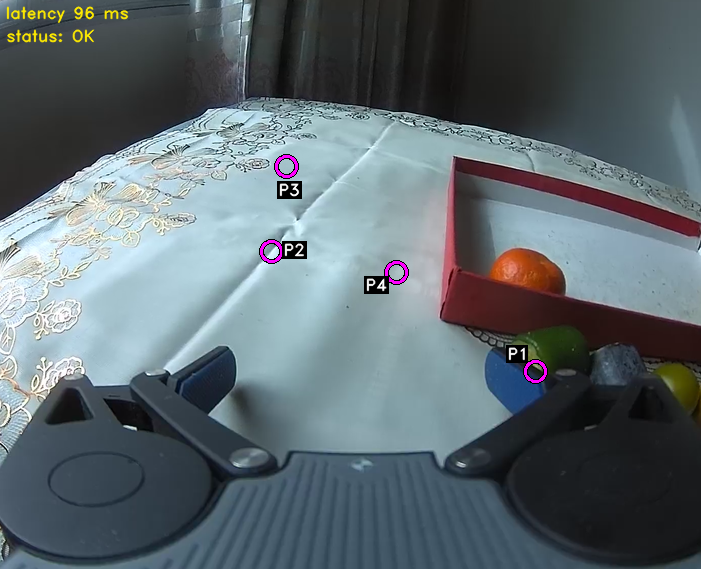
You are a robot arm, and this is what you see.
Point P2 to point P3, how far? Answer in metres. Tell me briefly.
I'd say 0.15 metres.

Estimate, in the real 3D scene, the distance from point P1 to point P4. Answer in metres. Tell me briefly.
0.13 metres

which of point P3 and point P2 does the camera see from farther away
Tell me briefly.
Point P3 is more distant.

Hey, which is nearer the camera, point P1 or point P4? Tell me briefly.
Point P1, I think.

